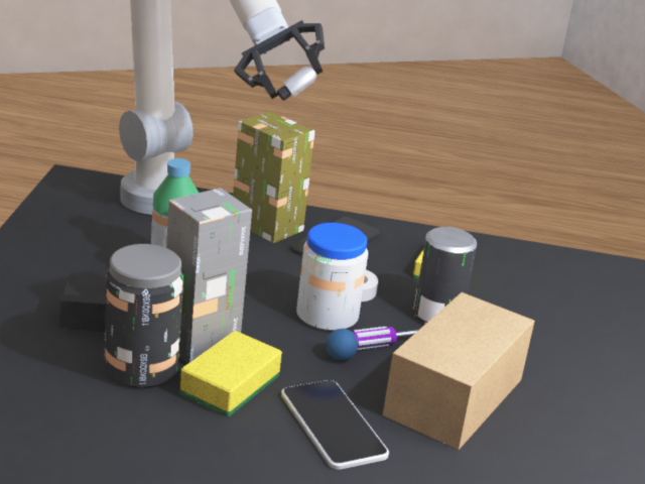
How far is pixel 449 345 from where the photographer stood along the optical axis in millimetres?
1359

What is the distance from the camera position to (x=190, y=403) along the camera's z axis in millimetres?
1353

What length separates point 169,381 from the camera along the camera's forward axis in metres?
1.387

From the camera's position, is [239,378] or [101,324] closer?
[239,378]

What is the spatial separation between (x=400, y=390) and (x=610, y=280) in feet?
1.694

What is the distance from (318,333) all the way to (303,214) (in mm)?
279

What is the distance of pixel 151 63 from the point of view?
65.74 inches

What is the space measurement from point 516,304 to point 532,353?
123 millimetres

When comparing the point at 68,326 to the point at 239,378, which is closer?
the point at 239,378

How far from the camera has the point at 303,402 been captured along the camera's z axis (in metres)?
1.365

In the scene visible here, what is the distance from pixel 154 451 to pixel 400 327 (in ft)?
1.358

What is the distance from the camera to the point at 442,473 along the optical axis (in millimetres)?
1293

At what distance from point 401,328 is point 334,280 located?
0.423 feet

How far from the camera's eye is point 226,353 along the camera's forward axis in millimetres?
1386

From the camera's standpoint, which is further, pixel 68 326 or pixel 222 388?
pixel 68 326

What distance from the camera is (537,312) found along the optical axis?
1.625 meters

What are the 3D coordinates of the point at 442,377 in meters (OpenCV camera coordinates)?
(0.133, 0.150, 1.308)

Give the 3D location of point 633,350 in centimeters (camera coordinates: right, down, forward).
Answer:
(40.9, 14.3, 156.4)

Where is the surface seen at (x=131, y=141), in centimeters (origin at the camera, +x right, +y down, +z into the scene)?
(-27.8, -14.6, 171.7)

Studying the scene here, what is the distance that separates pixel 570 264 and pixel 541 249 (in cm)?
5.4

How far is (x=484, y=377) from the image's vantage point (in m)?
1.323
